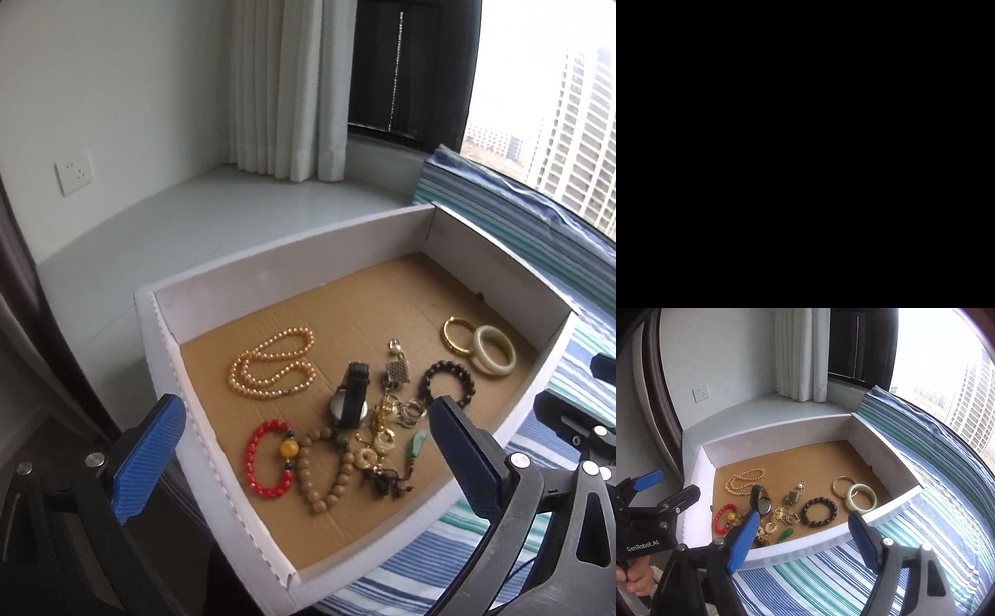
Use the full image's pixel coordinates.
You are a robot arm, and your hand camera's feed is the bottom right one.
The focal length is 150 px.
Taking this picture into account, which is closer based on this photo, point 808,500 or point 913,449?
point 808,500

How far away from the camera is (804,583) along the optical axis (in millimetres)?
209

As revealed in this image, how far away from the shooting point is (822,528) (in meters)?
0.283

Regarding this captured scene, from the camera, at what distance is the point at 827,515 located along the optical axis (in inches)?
11.85

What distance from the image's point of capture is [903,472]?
277 mm

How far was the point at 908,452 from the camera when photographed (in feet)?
1.494

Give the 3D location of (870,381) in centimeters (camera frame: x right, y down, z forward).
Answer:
(35.6, -48.4, 60.4)

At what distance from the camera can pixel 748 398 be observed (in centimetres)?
80.3

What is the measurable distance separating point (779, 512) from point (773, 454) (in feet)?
0.648

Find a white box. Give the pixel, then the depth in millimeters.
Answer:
[777,431], 387 millimeters

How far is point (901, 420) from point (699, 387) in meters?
1.013

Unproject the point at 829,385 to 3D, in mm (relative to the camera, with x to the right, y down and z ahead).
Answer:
(143, -466, 679)

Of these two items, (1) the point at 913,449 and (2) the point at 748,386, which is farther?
(2) the point at 748,386

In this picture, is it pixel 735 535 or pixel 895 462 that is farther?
pixel 895 462

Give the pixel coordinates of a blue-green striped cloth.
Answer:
(935,521)

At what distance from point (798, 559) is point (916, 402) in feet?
2.662

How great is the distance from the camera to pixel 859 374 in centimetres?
63.2

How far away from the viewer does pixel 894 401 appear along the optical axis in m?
0.505

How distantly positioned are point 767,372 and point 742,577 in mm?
1017
